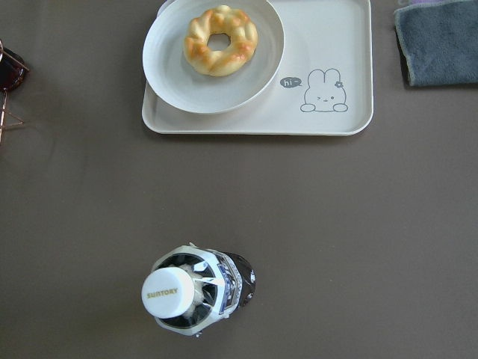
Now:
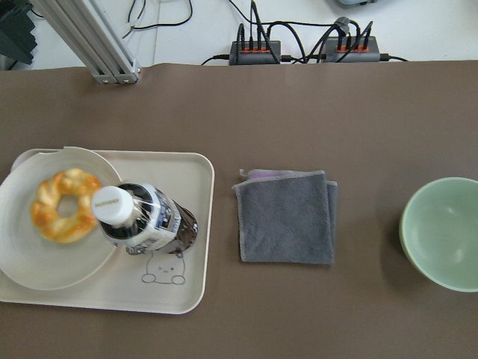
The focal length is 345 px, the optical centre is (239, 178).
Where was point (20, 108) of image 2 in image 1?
out of view
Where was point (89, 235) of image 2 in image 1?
[243, 69]
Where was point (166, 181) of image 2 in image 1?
[317, 18]
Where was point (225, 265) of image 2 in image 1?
[389, 91]
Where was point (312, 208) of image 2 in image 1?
out of view
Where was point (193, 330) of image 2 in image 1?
[361, 153]
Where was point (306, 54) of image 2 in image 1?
out of view
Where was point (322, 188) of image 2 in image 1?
out of view
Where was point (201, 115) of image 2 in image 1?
out of view
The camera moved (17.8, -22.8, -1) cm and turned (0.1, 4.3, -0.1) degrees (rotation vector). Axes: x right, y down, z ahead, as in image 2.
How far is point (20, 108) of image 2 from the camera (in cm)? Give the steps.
Same point in image 1: out of view, so can't triangulate
Estimated depth ≈ 55.4 cm
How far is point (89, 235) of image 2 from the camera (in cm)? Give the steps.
Same point in image 1: (243, 69)
Lens distortion: small
Without the rotation = (243, 69) rotated by (-0.1, -4.3, 0.1) degrees = (217, 69)
Disparity in y = 69 - 235 = -166 px
Pixels from centre = 69 - 178 = -109 px
Depth = (focal length * move down - pixels from centre * move ahead) / disparity = (345 * (-22.8) - (-109) * (-1)) / (-166) = (-7866 - 109) / (-166) = -7975 / (-166) = 48.0 cm
